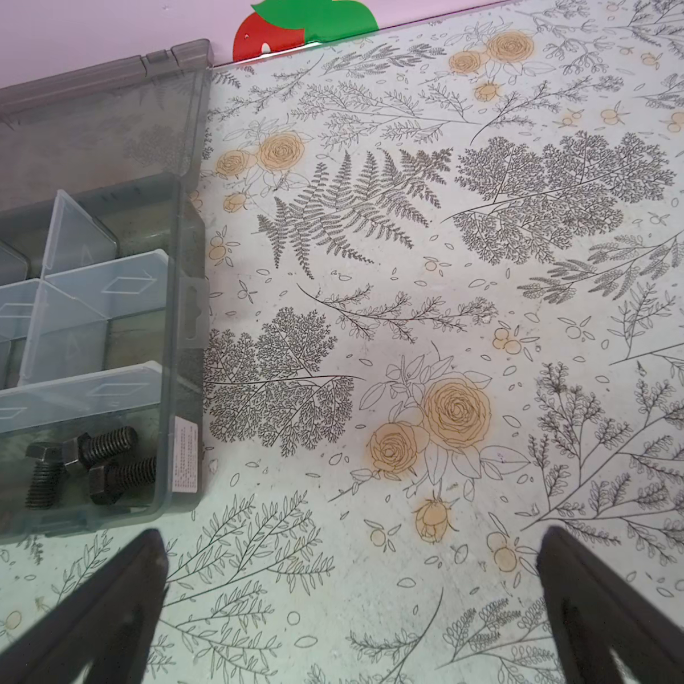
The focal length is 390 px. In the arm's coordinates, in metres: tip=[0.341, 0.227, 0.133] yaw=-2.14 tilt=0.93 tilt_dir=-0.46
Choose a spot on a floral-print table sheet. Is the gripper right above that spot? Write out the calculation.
Floral-print table sheet: at (559, 245)
Going straight down, the gripper lands at: (383, 540)
Gap right in the picture ≈ 0.124 m
Gap up in the picture ≈ 0.161 m
Picture right, in the arm's axes = (cos(yaw), sin(yaw)) = (cos(-2.14), sin(-2.14)) = (-0.539, -0.842)
Picture up, in the arm's axes = (-sin(yaw), cos(yaw)) = (0.842, -0.539)
Move = gap right × picture right + gap up × picture up = 0.124 × (-0.539, -0.842) + 0.161 × (0.842, -0.539) = (0.069, -0.191) m
Goal = tip + move = (0.341, 0.227) + (0.069, -0.191) = (0.410, 0.036) m
Distance to move = √(0.069² + (-0.191)²) = 0.203 m
Lined up (within 0.02 m)? 0.203 ≥ 0.02, so no
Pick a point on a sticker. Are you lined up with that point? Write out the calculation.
Sticker: at (186, 431)
Going straight down, the gripper lands at: (383, 540)
Gap right in the picture ≈ -0.101 m
Gap up in the picture ≈ 0.050 m
Picture right, in the arm's axes = (cos(yaw), sin(yaw)) = (cos(-2.14), sin(-2.14)) = (-0.539, -0.842)
Picture up, in the arm's axes = (-sin(yaw), cos(yaw)) = (0.842, -0.539)
Move = gap right × picture right + gap up × picture up = -0.101 × (-0.539, -0.842) + 0.050 × (0.842, -0.539) = (0.097, 0.058) m
Goal = tip + move = (0.341, 0.227) + (0.097, 0.058) = (0.438, 0.285) m
Distance to move = √(0.097² + 0.058²) = 0.113 m
Lined up (within 0.02 m)? 0.113 ≥ 0.02, so no
